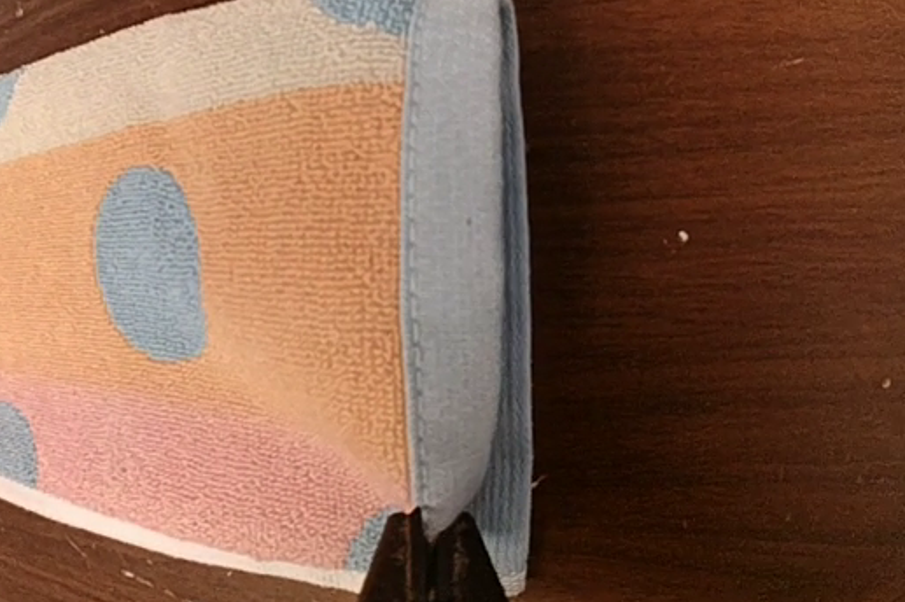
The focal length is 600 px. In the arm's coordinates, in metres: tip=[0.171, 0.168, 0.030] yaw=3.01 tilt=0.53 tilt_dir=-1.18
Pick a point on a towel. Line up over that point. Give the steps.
Towel: pixel (191, 275)
Where the gripper would land: (465, 486)
Error right in the picture ≈ -0.055 m
Error up in the picture ≈ 0.045 m
Picture right, in the arm's axes = (cos(yaw), sin(yaw)) = (cos(3.01), sin(3.01)) = (-0.991, 0.131)
Picture up, in the arm's axes = (-sin(yaw), cos(yaw)) = (-0.131, -0.991)
Move = error right × picture right + error up × picture up = -0.055 × (-0.991, 0.131) + 0.045 × (-0.131, -0.991) = (0.049, -0.052) m
New position = tip + move = (0.171, 0.168) + (0.049, -0.052) = (0.220, 0.116) m
Distance to move = √(0.049² + (-0.052)²) = 0.071 m
Lined up to begin with (within 0.02 m)? 0.071 ≥ 0.02, so no
